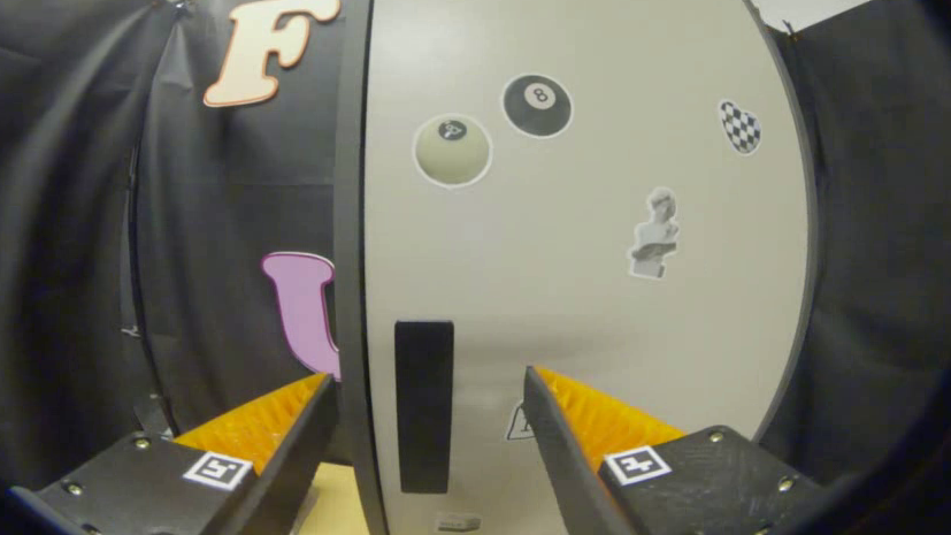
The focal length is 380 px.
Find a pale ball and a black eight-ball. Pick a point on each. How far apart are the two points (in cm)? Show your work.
Pale ball: at (453, 151), depth ≈ 20.9 cm
Black eight-ball: at (538, 106), depth ≈ 21.2 cm
Difference in the image plane ≈ 6.3 cm
Depth difference = 21.2 − 20.9 = 0.3 cm
Distance = √(difference in the image plane² + depth difference²) = √(6.3² + 0.3²) = 6.3 cm
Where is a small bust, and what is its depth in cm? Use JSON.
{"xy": [656, 234], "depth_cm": 20.8}
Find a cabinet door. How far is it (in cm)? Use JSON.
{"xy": [613, 351], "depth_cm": 20.3}
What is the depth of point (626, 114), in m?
0.212
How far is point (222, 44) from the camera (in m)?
0.640
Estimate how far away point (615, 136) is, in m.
0.211
